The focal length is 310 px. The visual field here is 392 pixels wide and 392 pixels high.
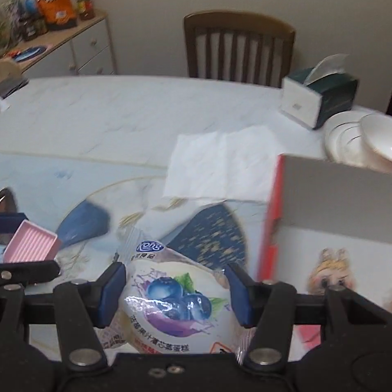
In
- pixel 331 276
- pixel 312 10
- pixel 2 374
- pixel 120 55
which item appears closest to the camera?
pixel 2 374

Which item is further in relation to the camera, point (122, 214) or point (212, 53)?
point (212, 53)

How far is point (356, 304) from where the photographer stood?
77 mm

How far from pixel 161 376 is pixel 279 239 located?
29.9 cm

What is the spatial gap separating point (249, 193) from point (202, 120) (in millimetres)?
177

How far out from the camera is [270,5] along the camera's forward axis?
938mm

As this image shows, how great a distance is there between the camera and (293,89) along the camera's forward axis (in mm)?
467

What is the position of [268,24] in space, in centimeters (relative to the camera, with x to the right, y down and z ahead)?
(27.0, -62.4, 96.2)

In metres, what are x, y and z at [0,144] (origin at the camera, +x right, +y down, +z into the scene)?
(-0.376, -0.101, 0.494)

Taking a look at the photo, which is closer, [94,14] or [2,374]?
[2,374]

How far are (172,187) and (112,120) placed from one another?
8.09 inches

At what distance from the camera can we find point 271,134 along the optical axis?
18.53 inches

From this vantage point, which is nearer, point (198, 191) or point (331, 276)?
point (331, 276)

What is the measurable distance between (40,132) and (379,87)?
118.8 centimetres

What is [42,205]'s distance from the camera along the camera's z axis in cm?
37.8

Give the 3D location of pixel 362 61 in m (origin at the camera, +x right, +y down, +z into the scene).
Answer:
(0.648, -0.517, 0.966)

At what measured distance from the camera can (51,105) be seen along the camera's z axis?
578 mm

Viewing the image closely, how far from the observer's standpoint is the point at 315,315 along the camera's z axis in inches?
3.30

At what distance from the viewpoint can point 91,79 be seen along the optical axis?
25.63 inches

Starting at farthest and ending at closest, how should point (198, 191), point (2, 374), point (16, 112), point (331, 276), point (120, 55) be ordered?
point (120, 55) → point (16, 112) → point (198, 191) → point (331, 276) → point (2, 374)

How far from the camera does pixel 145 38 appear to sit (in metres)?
1.169

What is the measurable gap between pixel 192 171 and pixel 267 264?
223 mm

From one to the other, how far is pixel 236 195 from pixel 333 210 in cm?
12.4
